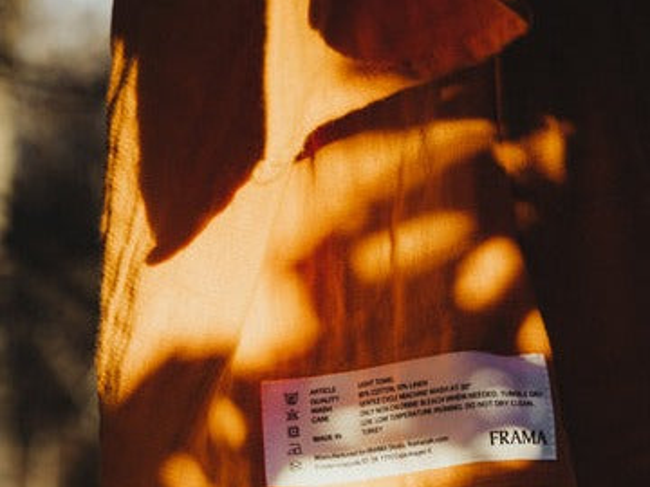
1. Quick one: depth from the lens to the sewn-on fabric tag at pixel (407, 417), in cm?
64.7 cm
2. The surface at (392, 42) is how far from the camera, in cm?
59.2 cm
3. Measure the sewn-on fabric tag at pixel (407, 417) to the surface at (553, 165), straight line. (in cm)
10.0 cm
